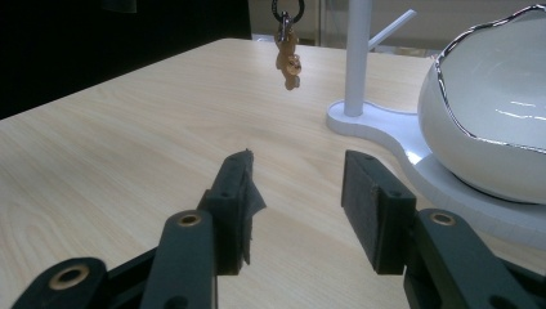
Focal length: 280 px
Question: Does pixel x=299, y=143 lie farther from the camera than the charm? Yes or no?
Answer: yes

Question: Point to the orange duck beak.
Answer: The camera can't see the orange duck beak from here.

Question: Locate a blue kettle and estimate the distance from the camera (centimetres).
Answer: I don't see any blue kettle in this image.

